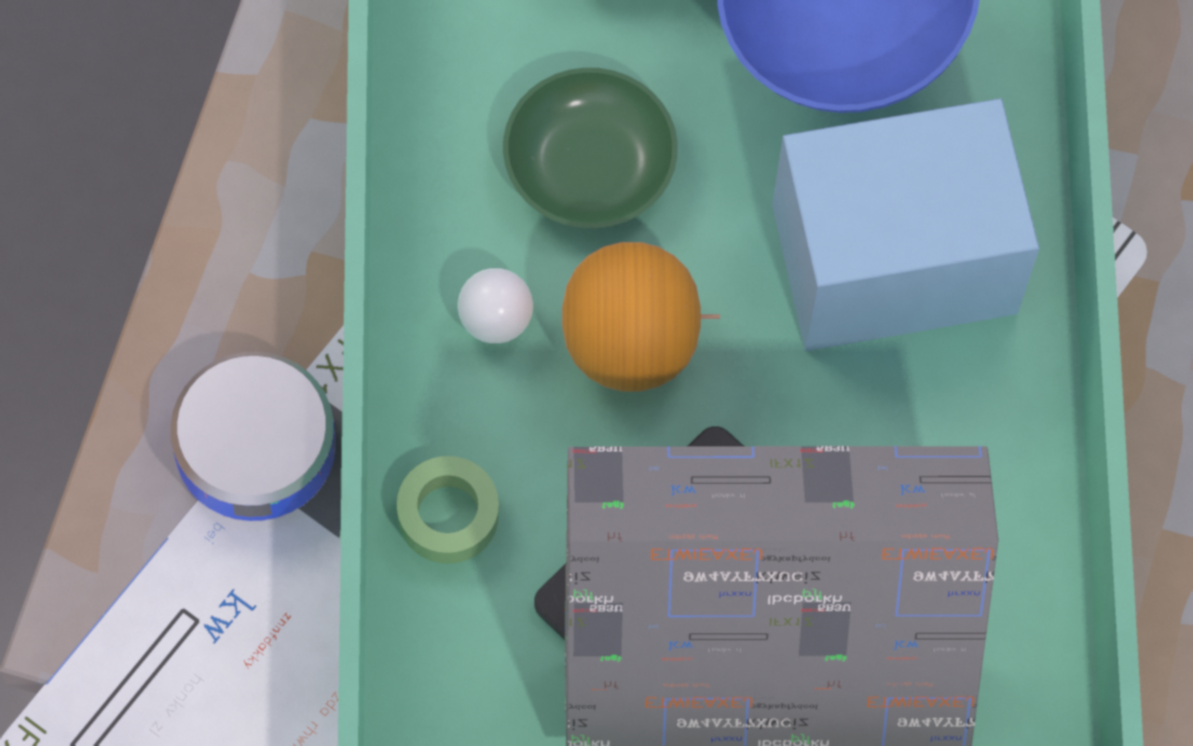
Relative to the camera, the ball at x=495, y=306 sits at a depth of 2.08 metres.
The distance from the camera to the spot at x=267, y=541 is 2.07 metres.
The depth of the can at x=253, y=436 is 2.06 metres.
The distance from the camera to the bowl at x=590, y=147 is 2.15 metres.
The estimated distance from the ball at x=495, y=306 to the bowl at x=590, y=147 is 0.12 metres.
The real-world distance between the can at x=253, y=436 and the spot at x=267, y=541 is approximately 0.06 metres.
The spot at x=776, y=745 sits 2.01 metres from the camera.
